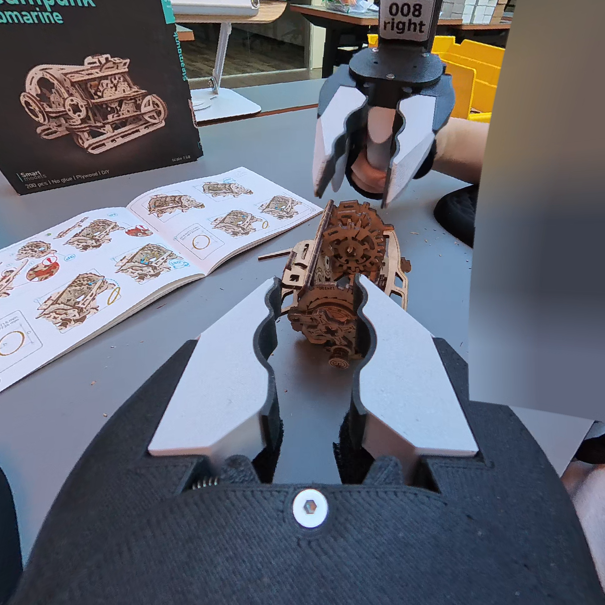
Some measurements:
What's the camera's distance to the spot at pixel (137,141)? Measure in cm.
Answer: It's roughly 34.7cm from the lens.
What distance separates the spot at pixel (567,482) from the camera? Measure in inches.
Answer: Estimated at 7.1in.
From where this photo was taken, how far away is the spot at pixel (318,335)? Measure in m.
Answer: Looks like 0.166m.
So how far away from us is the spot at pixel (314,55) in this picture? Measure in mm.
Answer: Around 4170mm.
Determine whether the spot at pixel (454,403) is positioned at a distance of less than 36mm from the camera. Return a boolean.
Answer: false
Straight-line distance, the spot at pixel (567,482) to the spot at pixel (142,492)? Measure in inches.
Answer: ~9.9in
